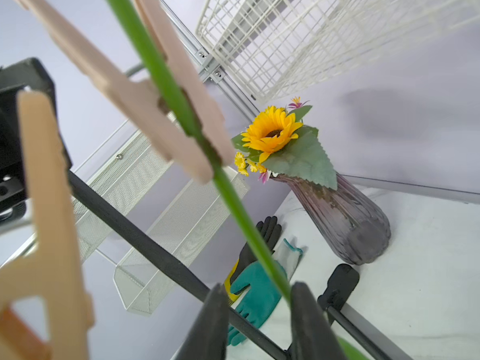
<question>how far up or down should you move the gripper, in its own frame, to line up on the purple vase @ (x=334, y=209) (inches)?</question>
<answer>Move the gripper 7 in down.</answer>
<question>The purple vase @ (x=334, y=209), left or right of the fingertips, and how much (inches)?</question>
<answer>5 in right, approximately.</answer>
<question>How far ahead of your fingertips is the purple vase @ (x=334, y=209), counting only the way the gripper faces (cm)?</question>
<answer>Approximately 26 cm.</answer>
